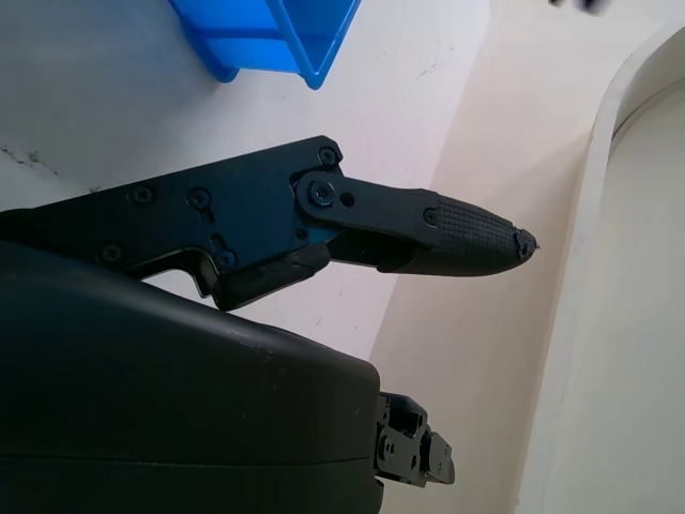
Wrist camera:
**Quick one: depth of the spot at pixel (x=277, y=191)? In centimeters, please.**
8.6 centimeters

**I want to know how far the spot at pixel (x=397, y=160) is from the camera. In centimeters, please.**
53.1 centimeters

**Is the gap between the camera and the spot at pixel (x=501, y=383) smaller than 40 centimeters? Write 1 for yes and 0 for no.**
0

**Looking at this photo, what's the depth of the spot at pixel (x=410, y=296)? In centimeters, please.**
76.8 centimeters

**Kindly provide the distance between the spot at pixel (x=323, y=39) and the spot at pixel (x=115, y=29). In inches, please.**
4.2 inches

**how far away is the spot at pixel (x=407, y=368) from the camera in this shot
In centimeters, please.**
72.6 centimeters

